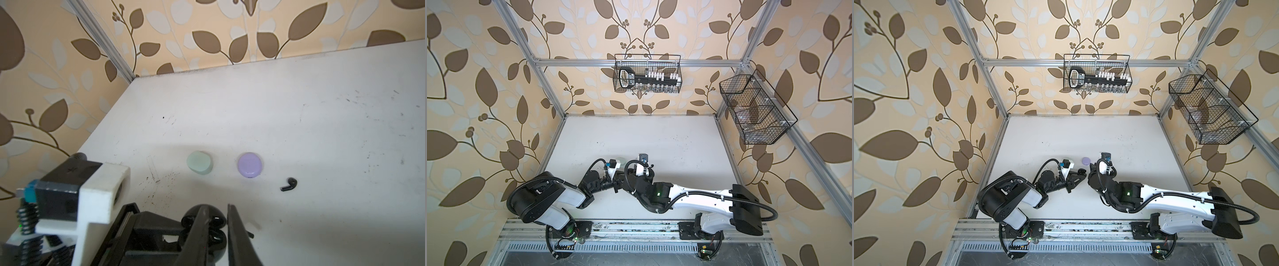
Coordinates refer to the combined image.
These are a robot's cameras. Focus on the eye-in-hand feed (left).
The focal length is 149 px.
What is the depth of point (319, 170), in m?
0.28
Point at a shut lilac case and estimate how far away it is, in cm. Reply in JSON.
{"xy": [249, 164], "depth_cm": 30.2}
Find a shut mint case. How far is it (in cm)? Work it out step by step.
Pixel: (199, 162)
Edge pixels: (187, 158), (212, 166)
Apparent size = √((212 - 187)² + (166 - 158)²) = 26 px
Real size ≈ 6.1 cm
Distance = focal length · real size / apparent size = 149 · 6.1 / 26 = 35.0 cm
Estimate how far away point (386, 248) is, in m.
0.20
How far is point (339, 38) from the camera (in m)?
0.48
